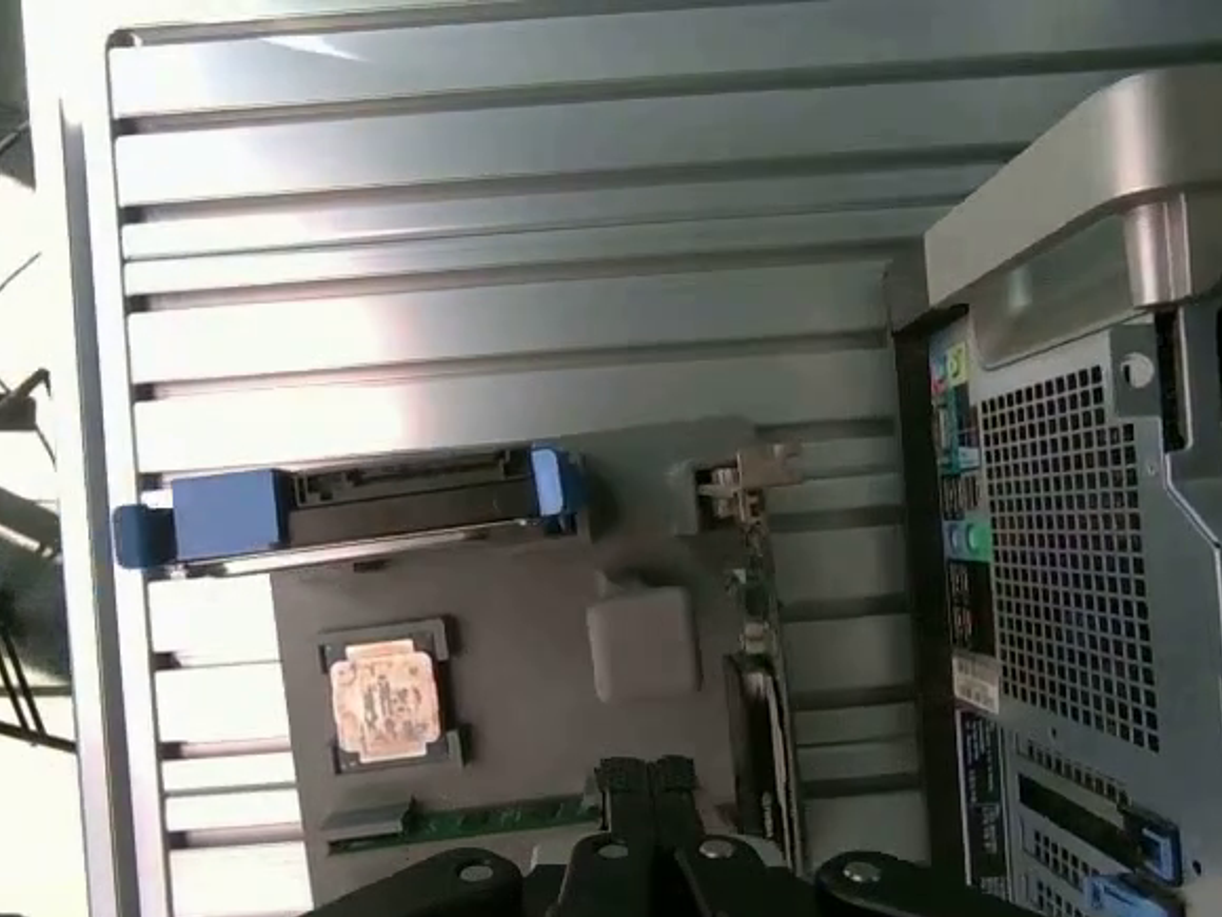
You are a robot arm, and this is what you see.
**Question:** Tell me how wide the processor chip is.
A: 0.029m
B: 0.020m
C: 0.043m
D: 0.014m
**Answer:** C

